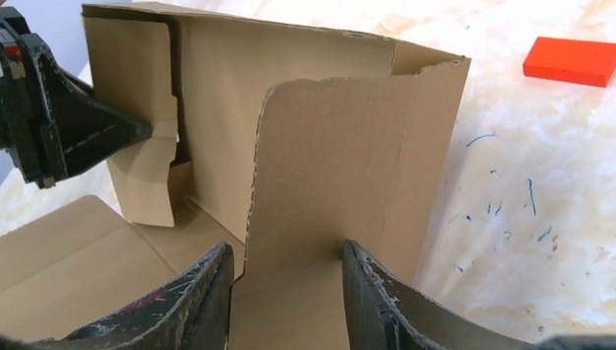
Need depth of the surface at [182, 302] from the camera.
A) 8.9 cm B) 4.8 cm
A) 8.9 cm
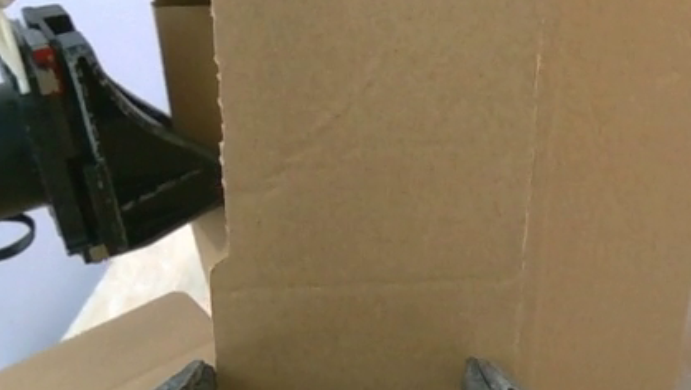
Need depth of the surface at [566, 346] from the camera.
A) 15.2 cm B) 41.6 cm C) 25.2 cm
A) 15.2 cm
